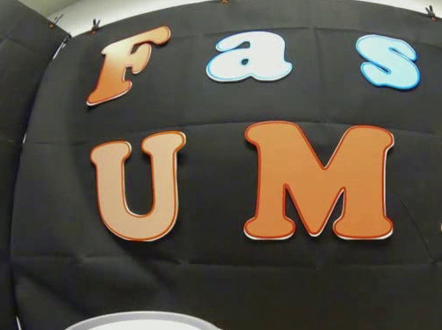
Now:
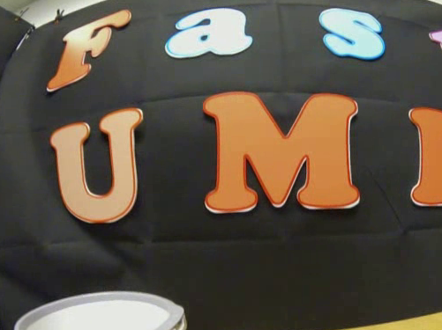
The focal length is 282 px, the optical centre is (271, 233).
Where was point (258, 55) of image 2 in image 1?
[298, 83]
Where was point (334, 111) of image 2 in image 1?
[372, 143]
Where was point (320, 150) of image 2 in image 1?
[357, 183]
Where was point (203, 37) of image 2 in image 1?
[243, 61]
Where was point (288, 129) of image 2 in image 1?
[326, 160]
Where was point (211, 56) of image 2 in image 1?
[252, 81]
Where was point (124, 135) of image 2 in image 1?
[167, 158]
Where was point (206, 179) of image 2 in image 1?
[246, 206]
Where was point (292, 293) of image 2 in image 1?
[322, 318]
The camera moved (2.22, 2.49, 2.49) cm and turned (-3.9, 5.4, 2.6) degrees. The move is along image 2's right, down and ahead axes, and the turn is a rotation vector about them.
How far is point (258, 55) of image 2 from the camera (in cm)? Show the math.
Same point in image 1: (298, 83)
Lens distortion: too large to triangulate
Estimated depth ≈ 53.8 cm
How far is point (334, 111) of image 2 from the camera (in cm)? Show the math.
Same point in image 1: (372, 143)
Lens distortion: too large to triangulate
Estimated depth ≈ 55.8 cm
